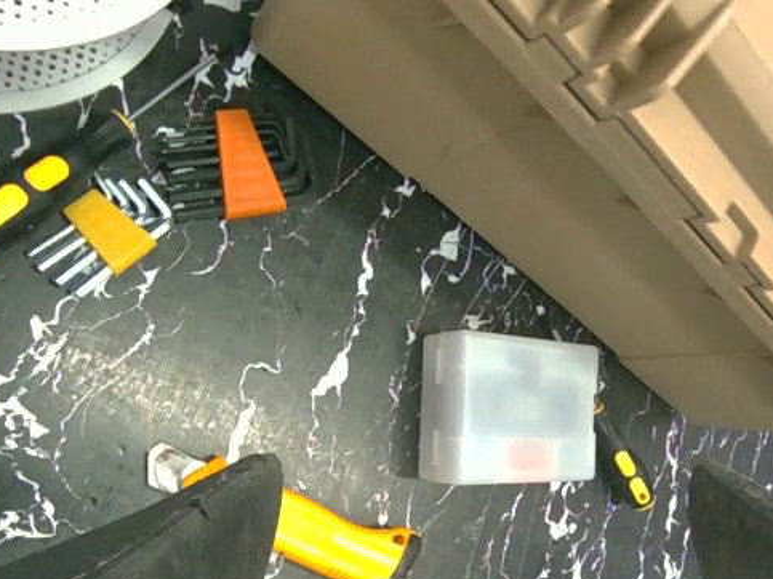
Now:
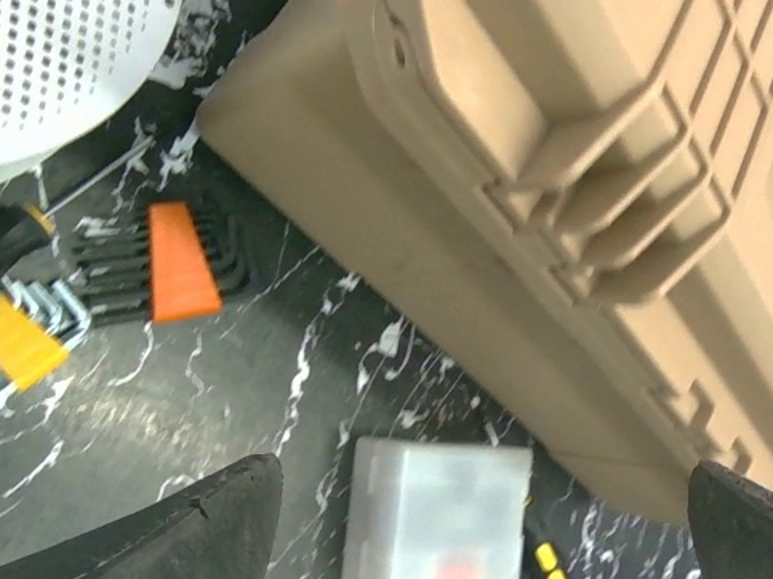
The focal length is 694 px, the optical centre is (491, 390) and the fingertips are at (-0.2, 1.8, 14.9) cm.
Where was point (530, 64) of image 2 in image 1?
out of view
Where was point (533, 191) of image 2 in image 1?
out of view
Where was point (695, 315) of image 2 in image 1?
[719, 123]
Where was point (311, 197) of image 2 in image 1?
[354, 87]
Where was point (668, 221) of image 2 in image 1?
[668, 3]
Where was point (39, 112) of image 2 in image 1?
out of view
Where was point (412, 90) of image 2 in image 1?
out of view
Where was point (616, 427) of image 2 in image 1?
[676, 305]
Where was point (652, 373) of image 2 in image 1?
[684, 194]
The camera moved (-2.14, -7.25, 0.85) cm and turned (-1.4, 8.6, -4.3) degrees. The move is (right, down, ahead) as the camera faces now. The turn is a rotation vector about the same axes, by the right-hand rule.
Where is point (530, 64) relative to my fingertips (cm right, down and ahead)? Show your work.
Match in image 1: out of view, so can't triangulate
Depth ~ 18.9 cm
Right of the camera = (x - centre x) * depth / focal length = (530 - 491) * 18.9 / 694 = 1.1 cm
Down from the camera = (y - centre y) * depth / focal length = (64 - 390) * 18.9 / 694 = -8.9 cm
From the fingertips = (right, down, depth) - fingertips = (1.1, -8.9, 18.9) - (-0.2, 1.8, 14.9) = (1.3, -10.7, 4.0) cm
Between the fingers? no
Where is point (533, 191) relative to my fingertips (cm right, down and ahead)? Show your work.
Match in image 1: out of view, so can't triangulate
Depth ~ 20.0 cm
Right of the camera = (x - centre x) * depth / focal length = (533 - 491) * 20.0 / 694 = 1.2 cm
Down from the camera = (y - centre y) * depth / focal length = (191 - 390) * 20.0 / 694 = -5.7 cm
From the fingertips = (right, down, depth) - fingertips = (1.2, -5.7, 20.0) - (-0.2, 1.8, 14.9) = (1.4, -7.5, 5.1) cm
Between the fingers? no
